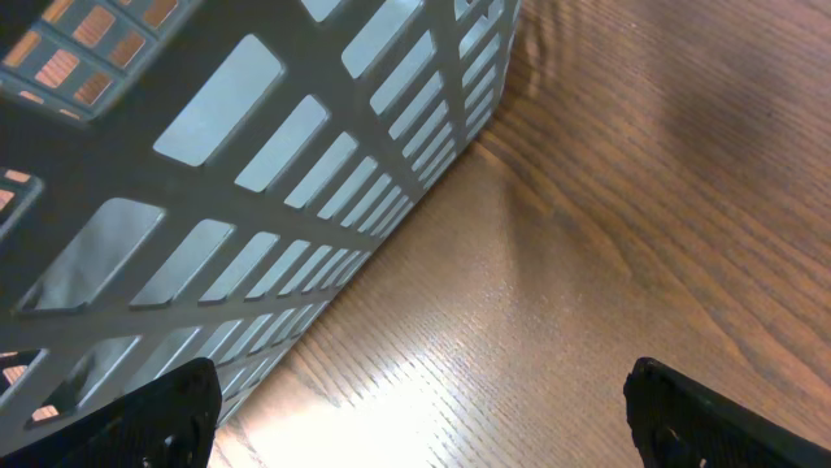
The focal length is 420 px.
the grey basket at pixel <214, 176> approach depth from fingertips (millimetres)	11
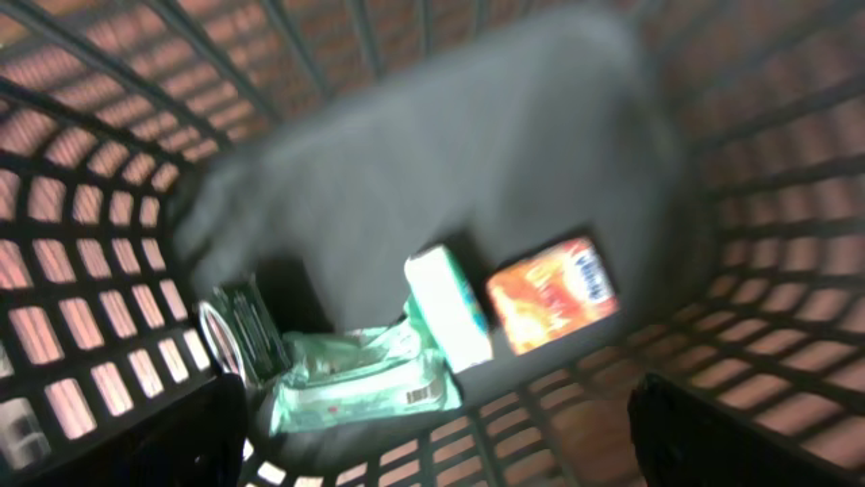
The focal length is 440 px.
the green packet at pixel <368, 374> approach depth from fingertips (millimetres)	141
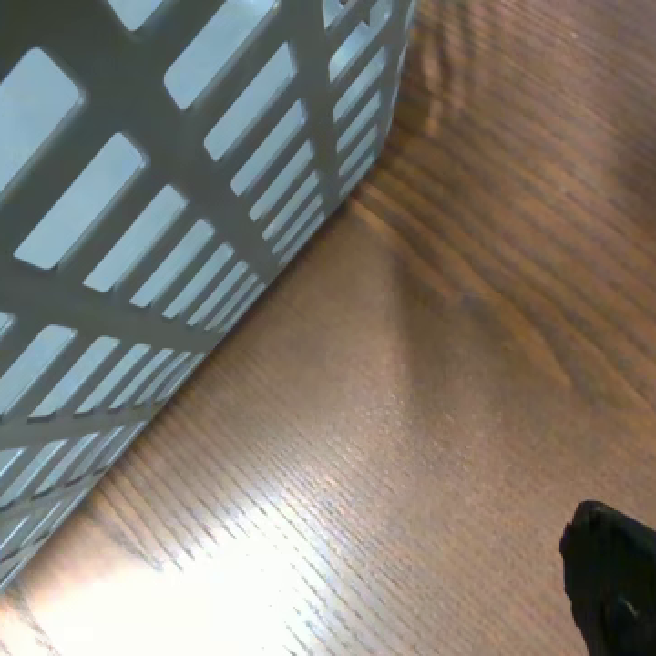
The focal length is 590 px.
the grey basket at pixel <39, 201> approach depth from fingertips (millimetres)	17
